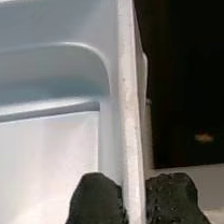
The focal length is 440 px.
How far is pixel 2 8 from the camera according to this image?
0.451ft

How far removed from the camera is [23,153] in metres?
0.139

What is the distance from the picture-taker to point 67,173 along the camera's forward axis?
0.129m

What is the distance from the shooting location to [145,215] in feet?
0.260

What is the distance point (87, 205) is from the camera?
75mm

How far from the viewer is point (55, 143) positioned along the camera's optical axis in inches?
5.45

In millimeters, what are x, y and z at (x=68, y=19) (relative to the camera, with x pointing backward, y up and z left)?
(-138, 28, 13)

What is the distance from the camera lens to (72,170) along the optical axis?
12.9 cm

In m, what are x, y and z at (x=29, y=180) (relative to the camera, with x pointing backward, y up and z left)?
(-0.131, -0.021, 0.025)

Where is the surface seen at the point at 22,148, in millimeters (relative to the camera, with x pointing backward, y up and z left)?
(-140, -12, 29)

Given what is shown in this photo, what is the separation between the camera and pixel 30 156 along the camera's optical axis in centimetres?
13.7

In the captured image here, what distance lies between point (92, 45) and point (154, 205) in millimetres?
74

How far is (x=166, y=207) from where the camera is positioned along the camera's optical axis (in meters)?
0.075

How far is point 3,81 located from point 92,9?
0.127ft
